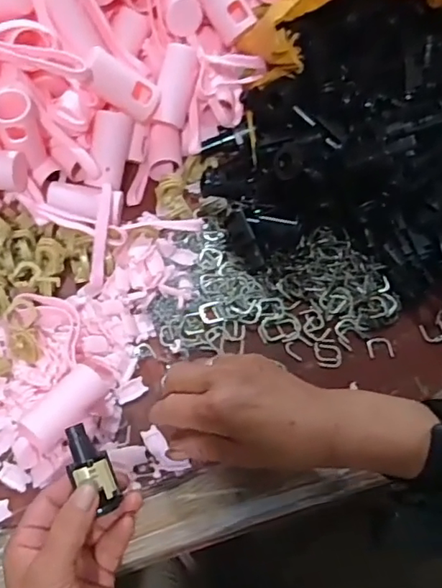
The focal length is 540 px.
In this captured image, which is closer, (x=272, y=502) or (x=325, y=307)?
(x=272, y=502)

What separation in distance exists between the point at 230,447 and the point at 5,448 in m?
0.167

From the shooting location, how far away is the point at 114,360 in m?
0.405

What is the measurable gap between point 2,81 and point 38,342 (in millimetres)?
207

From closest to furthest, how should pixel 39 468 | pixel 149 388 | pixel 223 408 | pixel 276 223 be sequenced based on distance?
pixel 223 408
pixel 39 468
pixel 149 388
pixel 276 223

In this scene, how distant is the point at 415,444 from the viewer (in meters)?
0.318

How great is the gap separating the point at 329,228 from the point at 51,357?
0.840ft

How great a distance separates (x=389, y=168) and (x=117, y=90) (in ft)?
0.730

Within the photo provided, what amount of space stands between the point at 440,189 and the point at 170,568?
40.4cm

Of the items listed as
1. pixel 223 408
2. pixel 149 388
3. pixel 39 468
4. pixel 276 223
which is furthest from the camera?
pixel 276 223

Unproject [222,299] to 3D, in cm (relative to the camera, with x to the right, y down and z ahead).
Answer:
(-0.2, 0.6, 45.0)

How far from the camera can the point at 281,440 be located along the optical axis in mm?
313

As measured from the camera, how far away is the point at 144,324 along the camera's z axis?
0.431 metres

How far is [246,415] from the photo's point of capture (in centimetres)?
31.4

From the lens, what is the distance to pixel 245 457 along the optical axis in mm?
328

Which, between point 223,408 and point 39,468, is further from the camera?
point 39,468

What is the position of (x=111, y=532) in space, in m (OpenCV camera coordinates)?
(-0.067, 0.144, 0.308)

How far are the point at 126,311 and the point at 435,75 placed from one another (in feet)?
1.086

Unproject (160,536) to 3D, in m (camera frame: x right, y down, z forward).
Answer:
(-0.042, 0.166, 0.352)

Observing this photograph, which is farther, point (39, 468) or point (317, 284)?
point (317, 284)

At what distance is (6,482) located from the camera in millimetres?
356

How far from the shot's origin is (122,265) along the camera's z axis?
0.443 m

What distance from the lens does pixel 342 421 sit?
318 mm
